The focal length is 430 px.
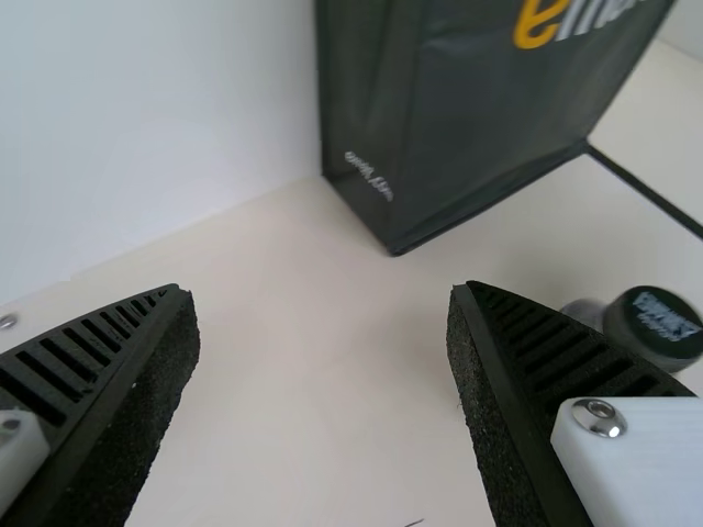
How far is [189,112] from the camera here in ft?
1.095

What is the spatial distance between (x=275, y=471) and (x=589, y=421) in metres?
0.281

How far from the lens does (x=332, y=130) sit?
398 mm

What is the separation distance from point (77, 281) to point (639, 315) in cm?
41.8

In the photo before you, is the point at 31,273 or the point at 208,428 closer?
the point at 208,428

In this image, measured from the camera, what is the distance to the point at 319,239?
1.352 ft

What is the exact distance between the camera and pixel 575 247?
416 millimetres

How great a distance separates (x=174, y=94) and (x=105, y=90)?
0.150 ft

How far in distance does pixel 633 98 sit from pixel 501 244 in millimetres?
324

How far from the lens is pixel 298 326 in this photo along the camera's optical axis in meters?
0.362

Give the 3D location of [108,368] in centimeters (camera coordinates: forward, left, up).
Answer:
(8.5, 4.8, -2.2)

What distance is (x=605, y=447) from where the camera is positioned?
62 millimetres

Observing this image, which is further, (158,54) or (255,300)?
(255,300)

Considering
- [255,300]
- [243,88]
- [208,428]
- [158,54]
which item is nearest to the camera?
[158,54]

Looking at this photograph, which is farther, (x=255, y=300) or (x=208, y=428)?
(x=255, y=300)

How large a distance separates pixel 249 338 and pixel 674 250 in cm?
41.3

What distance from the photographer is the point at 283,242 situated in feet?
1.342

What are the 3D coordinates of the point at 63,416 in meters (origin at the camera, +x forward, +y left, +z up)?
(0.073, 0.050, -0.028)

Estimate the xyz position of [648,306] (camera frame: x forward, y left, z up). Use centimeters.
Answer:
(19.4, -13.6, -2.3)

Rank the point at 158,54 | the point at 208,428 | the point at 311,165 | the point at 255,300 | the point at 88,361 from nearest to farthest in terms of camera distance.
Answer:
the point at 88,361 → the point at 158,54 → the point at 208,428 → the point at 255,300 → the point at 311,165

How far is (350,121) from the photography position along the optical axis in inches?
14.19

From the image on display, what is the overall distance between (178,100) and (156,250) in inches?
5.73

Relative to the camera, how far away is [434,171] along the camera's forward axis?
1.137 ft
